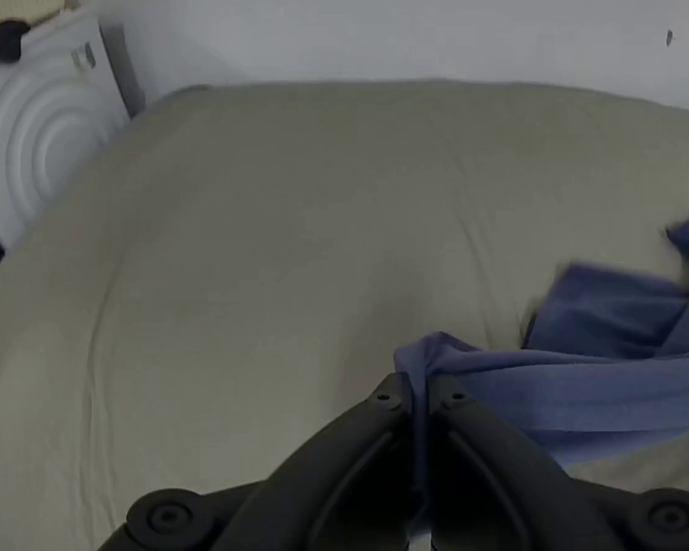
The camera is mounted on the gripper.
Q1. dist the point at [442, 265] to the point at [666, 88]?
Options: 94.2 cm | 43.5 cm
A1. 94.2 cm

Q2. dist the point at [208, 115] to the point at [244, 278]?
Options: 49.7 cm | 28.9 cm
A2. 49.7 cm

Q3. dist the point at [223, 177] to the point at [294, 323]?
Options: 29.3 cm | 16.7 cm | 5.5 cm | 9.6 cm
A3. 29.3 cm

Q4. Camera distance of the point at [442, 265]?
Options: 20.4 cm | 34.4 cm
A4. 34.4 cm

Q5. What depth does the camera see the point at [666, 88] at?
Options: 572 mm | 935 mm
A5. 572 mm

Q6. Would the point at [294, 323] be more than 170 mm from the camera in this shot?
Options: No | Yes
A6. Yes

